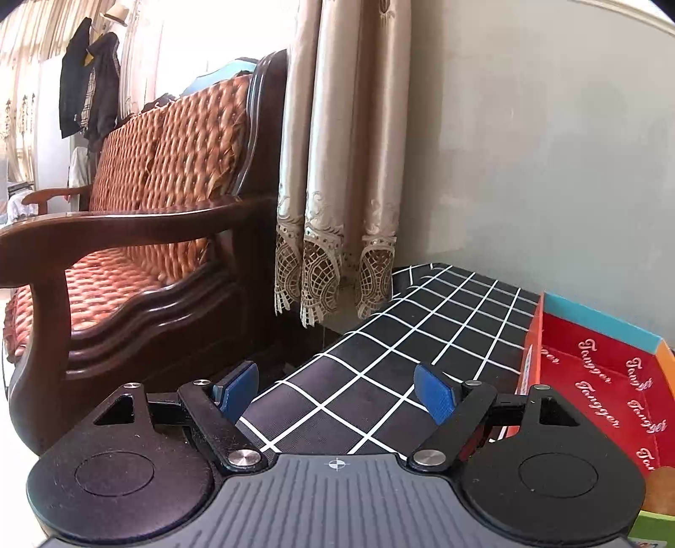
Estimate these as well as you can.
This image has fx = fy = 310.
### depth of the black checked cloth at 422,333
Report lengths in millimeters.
298 mm

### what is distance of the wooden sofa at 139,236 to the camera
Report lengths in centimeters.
37.9 cm

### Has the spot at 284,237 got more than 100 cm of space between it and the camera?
no

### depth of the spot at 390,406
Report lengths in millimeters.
208 mm

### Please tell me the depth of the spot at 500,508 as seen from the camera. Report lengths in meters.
0.041 m

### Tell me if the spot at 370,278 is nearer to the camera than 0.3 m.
no

